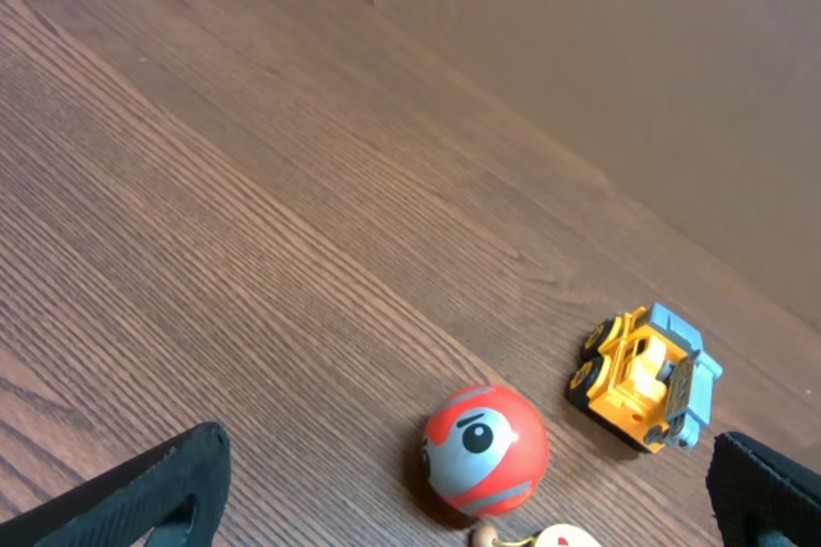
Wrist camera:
| distance, fingertips to the yellow toy truck | 21.1 cm |
| Euclidean distance to the round red toy from fingertips | 11.8 cm |
